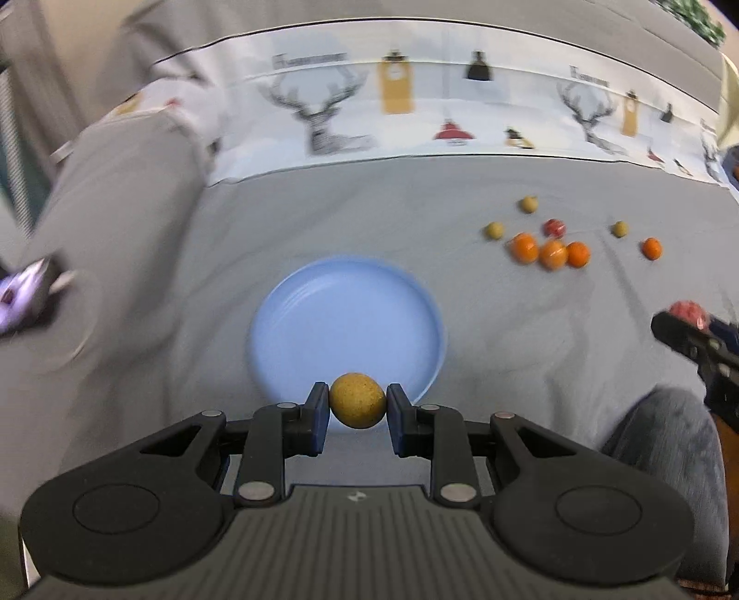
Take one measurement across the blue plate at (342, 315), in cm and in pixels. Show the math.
True span ≈ 20.4 cm
Opposite edges: (251, 329), (444, 330)
Span in pixels = sqrt((444 - 251)^2 + (330 - 329)^2) = 193 px
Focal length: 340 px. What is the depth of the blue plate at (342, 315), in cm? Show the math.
Distance from the camera = focal length * true span / span in pixels = 340 * 20.4 / 193 = 35.9 cm
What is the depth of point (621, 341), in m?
0.350
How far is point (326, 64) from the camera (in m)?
0.514
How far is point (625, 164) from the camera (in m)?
0.560
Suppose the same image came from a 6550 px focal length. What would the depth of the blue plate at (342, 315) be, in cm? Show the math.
Distance from the camera = focal length * true span / span in pixels = 6550 * 20.4 / 193 = 692.3 cm
